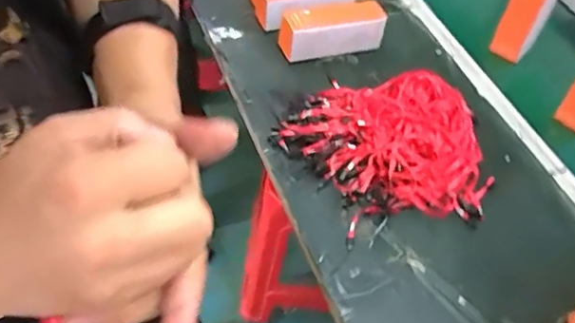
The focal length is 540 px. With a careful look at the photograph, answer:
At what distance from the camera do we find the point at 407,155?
790 millimetres

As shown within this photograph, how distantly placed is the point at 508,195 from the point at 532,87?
600 mm

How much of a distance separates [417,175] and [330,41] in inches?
12.78

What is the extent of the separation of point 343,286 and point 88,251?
0.490 metres

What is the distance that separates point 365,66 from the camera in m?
0.986

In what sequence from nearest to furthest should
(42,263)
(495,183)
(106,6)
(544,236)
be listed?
(42,263) → (106,6) → (544,236) → (495,183)

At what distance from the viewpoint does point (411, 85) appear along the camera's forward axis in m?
0.910

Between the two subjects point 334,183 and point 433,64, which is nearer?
point 334,183

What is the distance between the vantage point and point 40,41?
1.231 ft

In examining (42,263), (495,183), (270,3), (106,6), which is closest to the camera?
(42,263)

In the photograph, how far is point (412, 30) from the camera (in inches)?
41.34

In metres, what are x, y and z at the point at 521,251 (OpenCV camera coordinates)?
(0.322, 0.124, 0.727)

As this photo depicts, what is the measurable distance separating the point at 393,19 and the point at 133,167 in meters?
0.908

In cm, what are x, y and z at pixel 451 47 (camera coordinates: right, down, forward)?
(31.8, -21.9, 105.5)

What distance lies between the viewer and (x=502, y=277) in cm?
70.6

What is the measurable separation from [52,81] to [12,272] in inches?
7.38

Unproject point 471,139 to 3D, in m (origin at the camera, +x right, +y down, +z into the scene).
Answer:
(0.296, -0.035, 0.863)

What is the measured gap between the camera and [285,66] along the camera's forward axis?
0.970 m

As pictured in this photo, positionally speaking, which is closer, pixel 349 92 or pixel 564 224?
pixel 564 224

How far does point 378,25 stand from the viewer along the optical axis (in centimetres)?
97.3

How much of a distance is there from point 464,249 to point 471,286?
0.062m

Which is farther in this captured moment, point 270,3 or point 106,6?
point 270,3

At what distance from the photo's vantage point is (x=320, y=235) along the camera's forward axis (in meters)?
0.729
